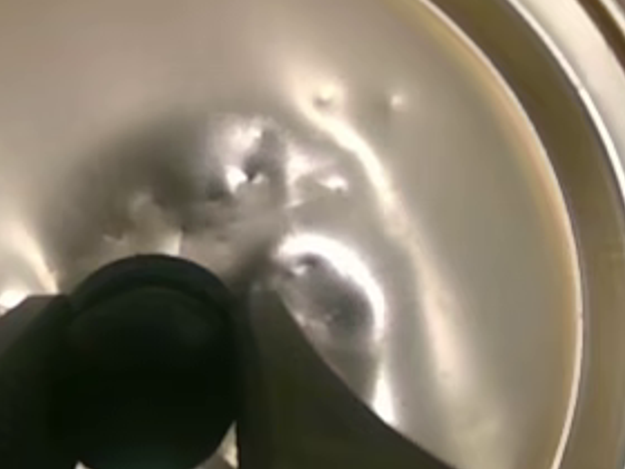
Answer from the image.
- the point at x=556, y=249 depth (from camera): 5.9 inches
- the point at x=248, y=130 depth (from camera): 5.7 inches
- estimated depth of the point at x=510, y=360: 5.9 inches
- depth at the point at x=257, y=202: 5.8 inches
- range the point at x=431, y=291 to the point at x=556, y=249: 0.9 inches
